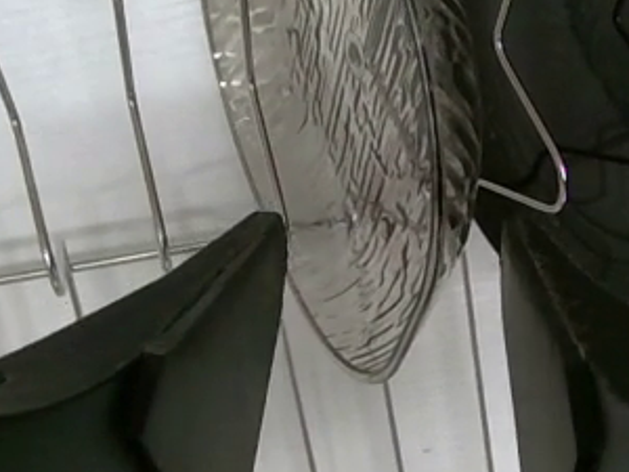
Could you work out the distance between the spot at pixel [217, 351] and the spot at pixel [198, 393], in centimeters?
0.9
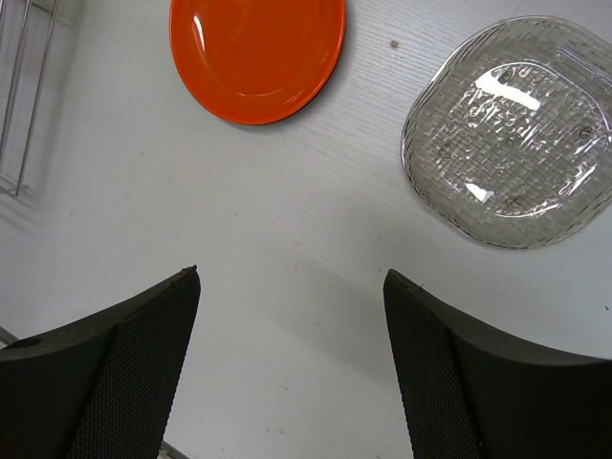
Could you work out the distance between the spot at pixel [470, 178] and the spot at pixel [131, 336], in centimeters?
26.7
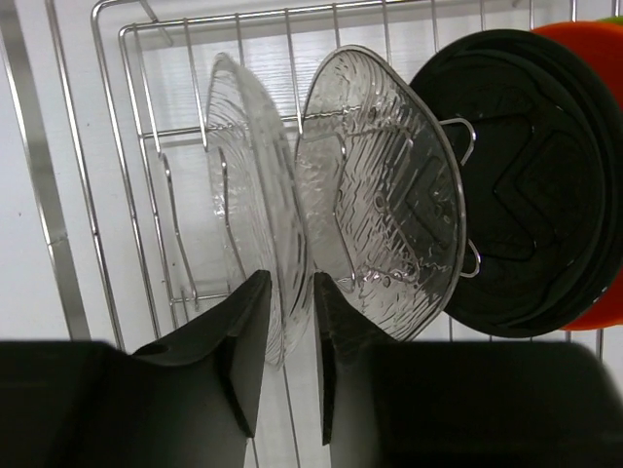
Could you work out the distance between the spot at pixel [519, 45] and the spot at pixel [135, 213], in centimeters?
24.3
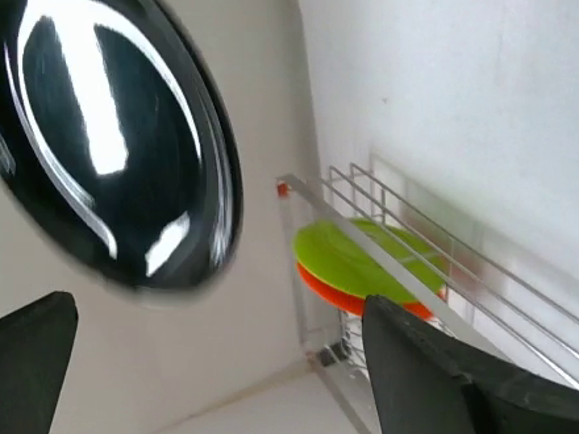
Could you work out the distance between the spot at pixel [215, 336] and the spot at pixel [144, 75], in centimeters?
70.4
